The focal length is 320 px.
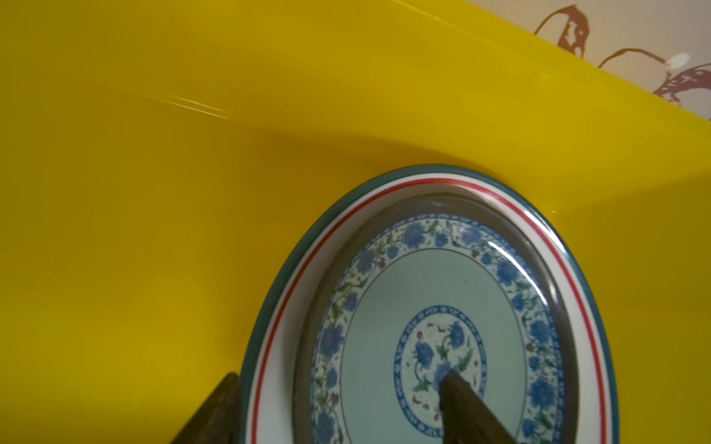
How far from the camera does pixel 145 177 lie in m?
0.139

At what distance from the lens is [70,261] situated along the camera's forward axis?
0.125 metres

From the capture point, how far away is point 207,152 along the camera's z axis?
0.149 m

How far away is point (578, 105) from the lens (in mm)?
134

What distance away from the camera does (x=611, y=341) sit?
0.193 meters

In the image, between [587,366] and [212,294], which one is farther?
[587,366]

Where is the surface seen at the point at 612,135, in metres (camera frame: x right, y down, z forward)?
(0.115, -0.037, 0.149)

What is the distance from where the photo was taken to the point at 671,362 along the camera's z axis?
0.556 ft

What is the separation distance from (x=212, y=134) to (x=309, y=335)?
98mm

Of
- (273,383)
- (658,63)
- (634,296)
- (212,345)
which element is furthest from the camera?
(634,296)

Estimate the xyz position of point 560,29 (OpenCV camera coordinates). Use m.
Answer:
(0.096, -0.085, 0.153)

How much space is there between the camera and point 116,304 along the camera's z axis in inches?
5.08

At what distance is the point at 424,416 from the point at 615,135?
14.7 centimetres

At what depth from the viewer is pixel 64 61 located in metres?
0.128

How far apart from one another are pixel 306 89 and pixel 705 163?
18.9 cm

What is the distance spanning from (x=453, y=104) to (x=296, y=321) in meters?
0.106

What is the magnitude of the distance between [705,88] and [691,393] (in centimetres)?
14.0

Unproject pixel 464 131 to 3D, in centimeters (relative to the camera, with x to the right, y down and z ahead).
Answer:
(5.1, -4.1, 15.5)

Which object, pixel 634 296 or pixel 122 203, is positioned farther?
pixel 634 296

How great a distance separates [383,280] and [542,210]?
13.0 centimetres

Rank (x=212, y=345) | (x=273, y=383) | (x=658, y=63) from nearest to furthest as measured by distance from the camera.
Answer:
1. (x=273, y=383)
2. (x=212, y=345)
3. (x=658, y=63)

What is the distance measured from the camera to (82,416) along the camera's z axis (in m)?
0.120

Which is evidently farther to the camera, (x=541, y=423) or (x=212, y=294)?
(x=541, y=423)
